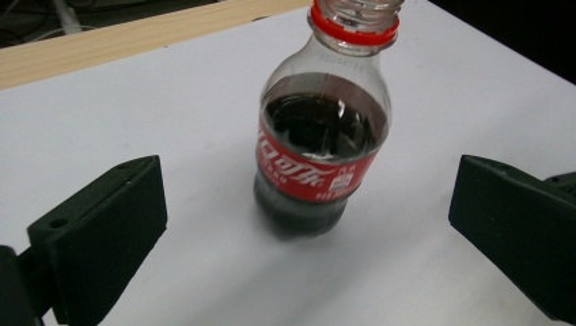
### Which one is closer to the lens, the bottle near (321, 136) or point (204, 223), in this image?
the bottle near (321, 136)

### the depth at point (204, 136)? Use cm. Roughly is fine. Write numbers in words.
twenty-five centimetres

### What is the true 3D distance from the bottle near (321, 136) to point (204, 223)? Use cm. Roughly is fine. Write numbers in words.
twelve centimetres

